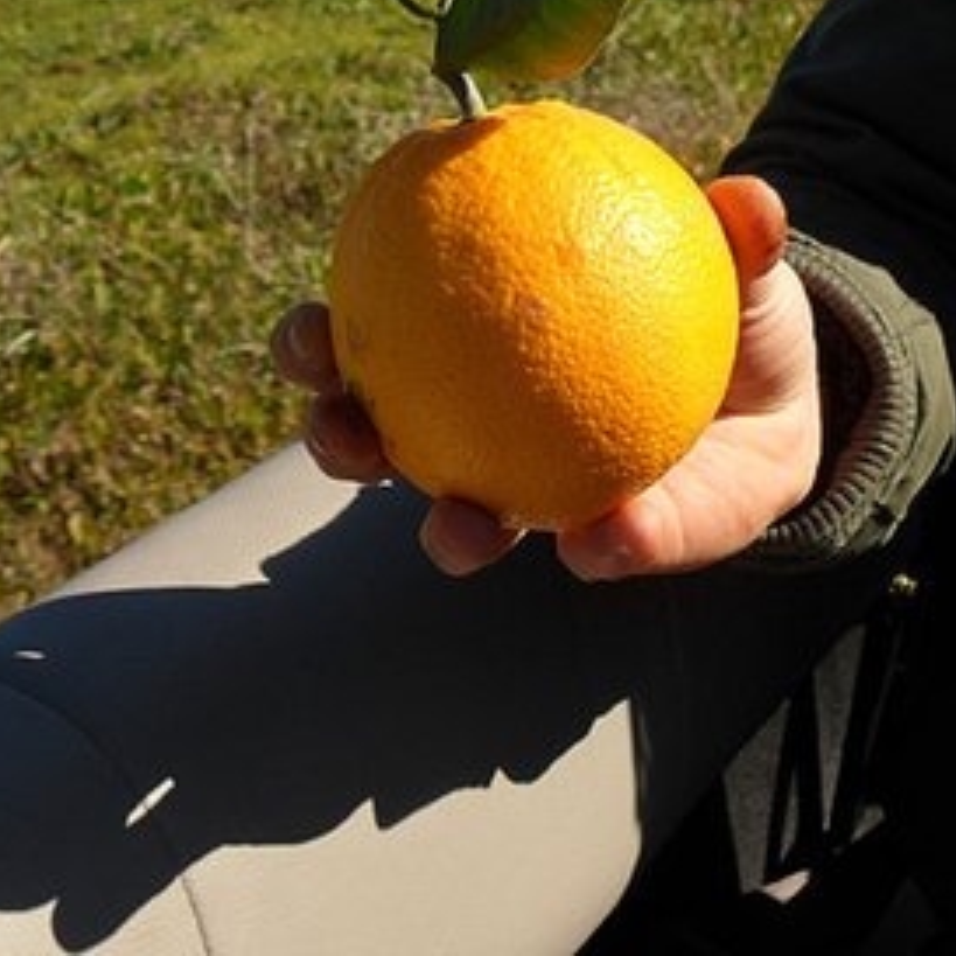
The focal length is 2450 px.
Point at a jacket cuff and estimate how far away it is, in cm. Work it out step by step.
Pixel: (880, 421)
Endpoints: (849, 558), (884, 271)
Size in the image = √((884 - 849)² + (558 - 271)²) = 289 px
Physical size ≈ 7.2 cm
Depth = focal length × physical size / size in the image = 2450 × 7.2 / 289 = 61.0 cm
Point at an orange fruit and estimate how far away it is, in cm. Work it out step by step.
Pixel: (534, 309)
Endpoints: (435, 124), (628, 495)
Size in the image = √((628 - 435)² + (495 - 124)²) = 418 px
Physical size ≈ 8.3 cm
Depth = focal length × physical size / size in the image = 2450 × 8.3 / 418 = 48.6 cm
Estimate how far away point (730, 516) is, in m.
0.57
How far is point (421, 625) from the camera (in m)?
0.59
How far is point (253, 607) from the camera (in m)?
0.57
